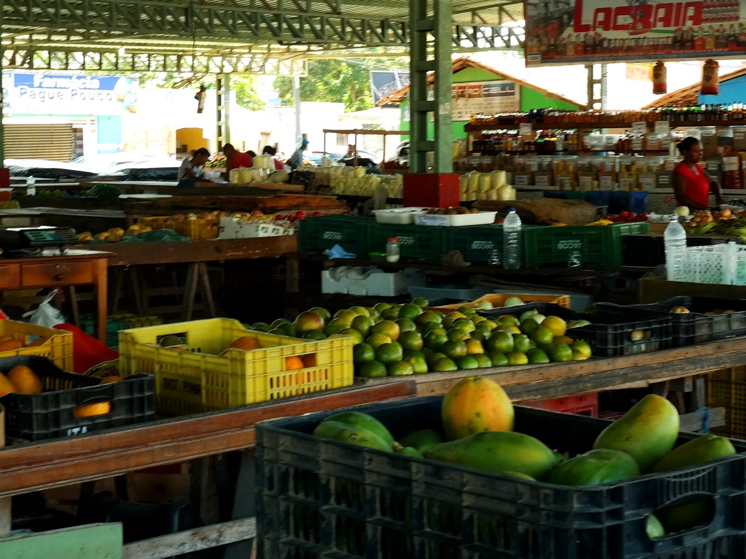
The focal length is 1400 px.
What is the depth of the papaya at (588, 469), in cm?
189.2
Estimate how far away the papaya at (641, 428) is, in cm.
206.1
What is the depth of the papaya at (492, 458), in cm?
199.3
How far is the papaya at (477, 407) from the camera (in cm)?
231.4
